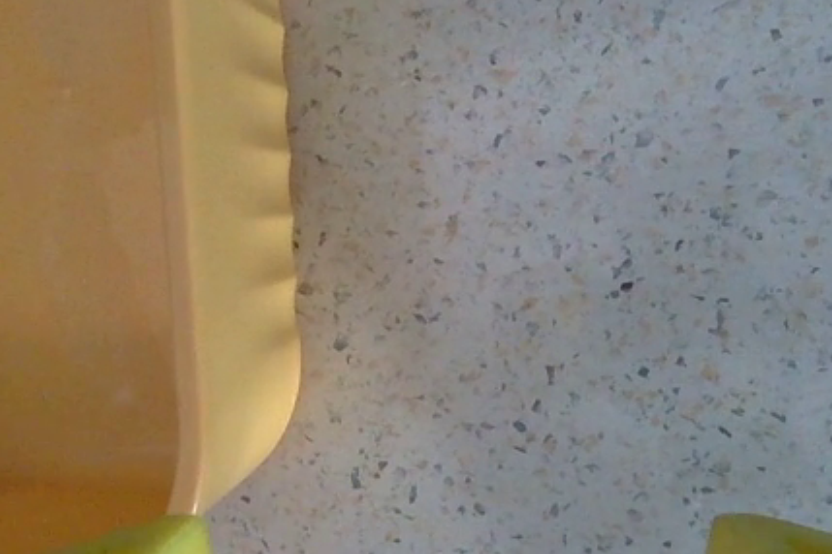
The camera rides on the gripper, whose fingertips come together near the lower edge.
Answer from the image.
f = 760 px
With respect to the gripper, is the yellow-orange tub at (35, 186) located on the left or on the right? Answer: Pretty sure it's left.
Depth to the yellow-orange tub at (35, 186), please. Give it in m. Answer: About 0.213 meters.
